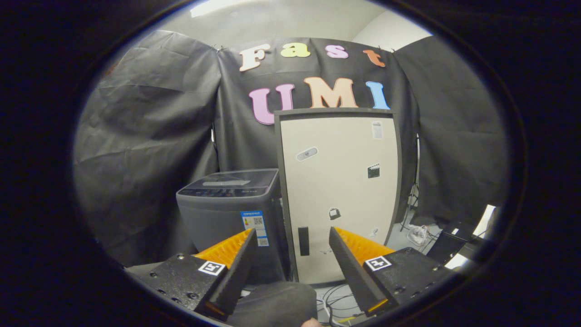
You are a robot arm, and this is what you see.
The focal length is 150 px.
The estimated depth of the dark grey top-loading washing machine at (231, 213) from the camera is 0.322 m.
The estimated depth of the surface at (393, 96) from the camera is 0.756 m.
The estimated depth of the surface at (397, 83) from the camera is 0.740 m.
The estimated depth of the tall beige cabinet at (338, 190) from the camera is 0.273 m.
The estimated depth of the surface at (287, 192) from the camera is 0.270 m.
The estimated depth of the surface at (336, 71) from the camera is 0.724 m.
